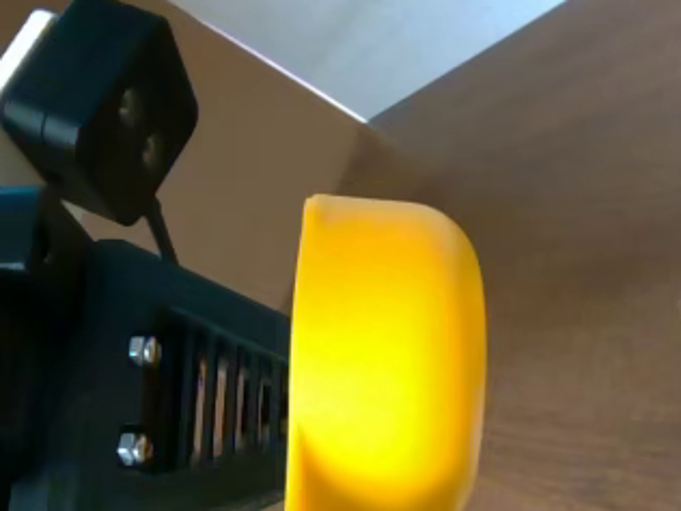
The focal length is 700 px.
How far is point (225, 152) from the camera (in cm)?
96.9
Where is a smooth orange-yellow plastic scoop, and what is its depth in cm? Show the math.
Pixel: (388, 341)
Edges: (290, 400), (482, 408)
Apparent size = √((482 − 290)² + (408 − 400)²) = 192 px
True size ≈ 2.9 cm
Depth = focal length × true size ÷ apparent size = 700 × 2.9 ÷ 192 = 10.6 cm
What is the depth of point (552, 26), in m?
0.628
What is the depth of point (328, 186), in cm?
101.4
